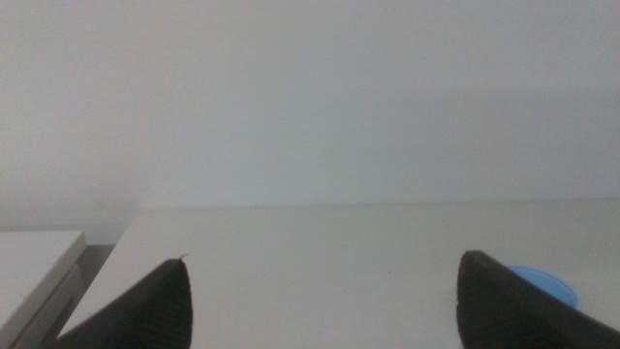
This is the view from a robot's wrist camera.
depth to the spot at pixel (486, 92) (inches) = 24.6
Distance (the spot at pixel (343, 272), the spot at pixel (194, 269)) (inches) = 6.9
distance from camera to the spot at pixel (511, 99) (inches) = 24.9
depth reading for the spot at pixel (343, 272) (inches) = 20.0
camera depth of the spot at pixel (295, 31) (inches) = 22.6
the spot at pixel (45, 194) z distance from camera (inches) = 25.2
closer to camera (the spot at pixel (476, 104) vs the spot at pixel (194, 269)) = spot at pixel (194, 269)
